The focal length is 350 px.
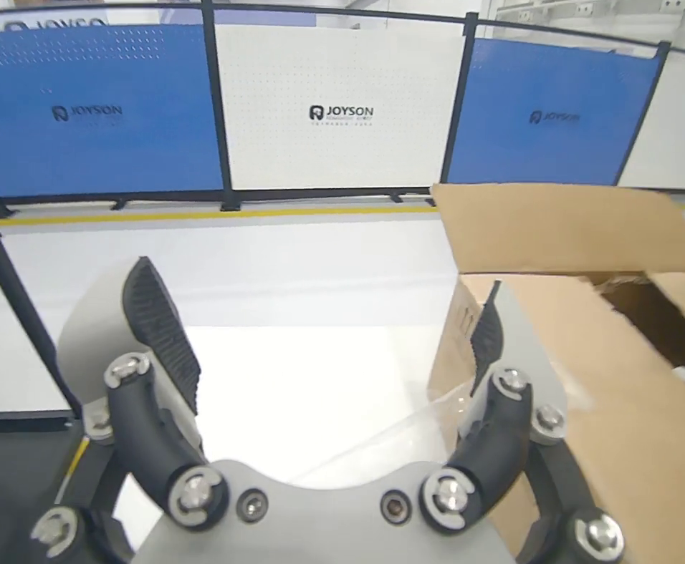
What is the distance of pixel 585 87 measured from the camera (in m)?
2.239

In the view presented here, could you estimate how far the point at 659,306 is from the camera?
351 millimetres

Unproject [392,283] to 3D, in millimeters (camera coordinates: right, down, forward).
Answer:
(236, 4, 1638)

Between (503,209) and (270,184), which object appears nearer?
(503,209)

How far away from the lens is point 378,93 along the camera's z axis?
2.076 m

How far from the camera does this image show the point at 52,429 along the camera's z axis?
524 mm

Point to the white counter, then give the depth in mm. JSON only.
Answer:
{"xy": [302, 373], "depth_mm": 407}

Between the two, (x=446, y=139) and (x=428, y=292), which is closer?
(x=428, y=292)

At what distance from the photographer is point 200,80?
180.2cm

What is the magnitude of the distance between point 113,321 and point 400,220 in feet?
7.438

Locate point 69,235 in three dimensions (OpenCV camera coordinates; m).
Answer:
(-1.551, -0.263, 1.795)

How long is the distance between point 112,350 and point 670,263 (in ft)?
1.526

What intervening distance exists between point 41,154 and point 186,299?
1410 mm

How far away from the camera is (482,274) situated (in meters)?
0.310

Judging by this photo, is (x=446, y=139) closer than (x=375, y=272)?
No

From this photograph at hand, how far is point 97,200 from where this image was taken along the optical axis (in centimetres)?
202.2

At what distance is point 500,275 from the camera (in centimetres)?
30.8

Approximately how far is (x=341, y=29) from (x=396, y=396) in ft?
7.014
